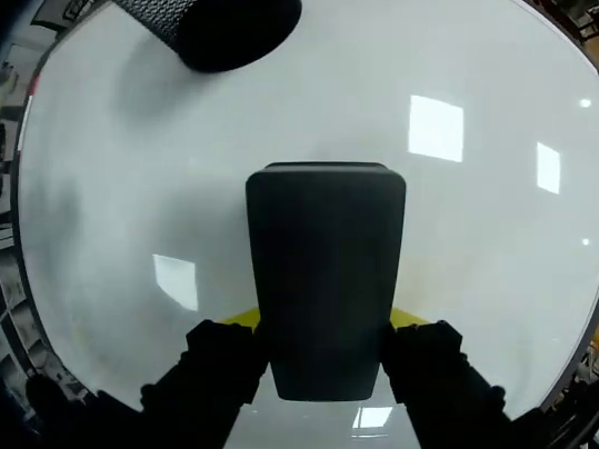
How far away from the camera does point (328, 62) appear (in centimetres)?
10.0

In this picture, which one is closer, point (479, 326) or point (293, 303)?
point (293, 303)

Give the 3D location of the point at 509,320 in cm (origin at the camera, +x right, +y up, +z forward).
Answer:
(15.3, -7.3, 10.9)

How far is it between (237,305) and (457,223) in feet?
0.429

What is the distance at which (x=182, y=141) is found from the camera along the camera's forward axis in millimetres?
115

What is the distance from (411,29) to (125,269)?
246 mm

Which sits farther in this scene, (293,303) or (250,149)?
(250,149)

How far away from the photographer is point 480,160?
0.321ft

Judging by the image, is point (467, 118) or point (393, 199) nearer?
point (393, 199)

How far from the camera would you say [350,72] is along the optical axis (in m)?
0.100

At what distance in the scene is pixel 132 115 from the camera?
0.116 meters

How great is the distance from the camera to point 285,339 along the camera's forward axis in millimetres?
86

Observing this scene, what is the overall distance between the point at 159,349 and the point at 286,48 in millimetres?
225

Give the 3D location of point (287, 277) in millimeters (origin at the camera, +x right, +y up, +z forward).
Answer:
(-4, -18, 77)

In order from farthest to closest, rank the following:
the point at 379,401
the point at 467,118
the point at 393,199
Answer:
1. the point at 379,401
2. the point at 467,118
3. the point at 393,199

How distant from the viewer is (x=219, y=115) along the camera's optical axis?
11.0 centimetres

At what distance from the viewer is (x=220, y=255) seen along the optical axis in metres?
0.122

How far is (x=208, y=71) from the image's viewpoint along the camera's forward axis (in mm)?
107

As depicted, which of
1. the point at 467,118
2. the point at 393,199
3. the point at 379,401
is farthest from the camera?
the point at 379,401

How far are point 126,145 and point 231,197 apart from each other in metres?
0.092

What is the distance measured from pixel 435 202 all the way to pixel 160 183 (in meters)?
0.153

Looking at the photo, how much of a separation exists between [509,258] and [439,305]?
59mm

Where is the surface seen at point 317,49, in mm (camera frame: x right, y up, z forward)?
(7, 93, 99)
